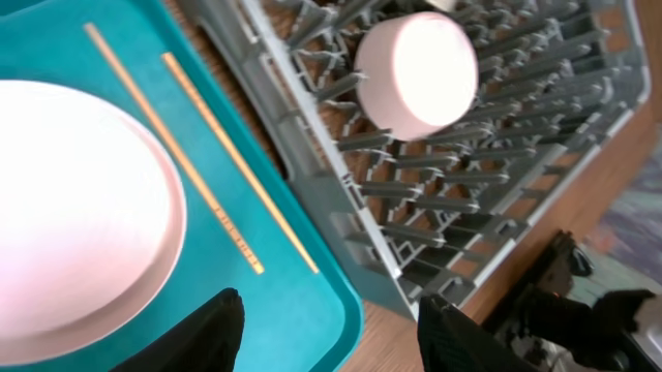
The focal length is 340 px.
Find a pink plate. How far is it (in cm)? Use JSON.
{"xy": [93, 202], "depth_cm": 25.0}
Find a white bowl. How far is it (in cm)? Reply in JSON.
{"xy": [417, 61], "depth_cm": 27.4}
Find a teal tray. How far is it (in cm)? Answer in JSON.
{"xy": [304, 310], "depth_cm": 33.5}
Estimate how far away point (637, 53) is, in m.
0.444
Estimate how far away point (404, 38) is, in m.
0.269
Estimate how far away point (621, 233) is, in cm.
86.4
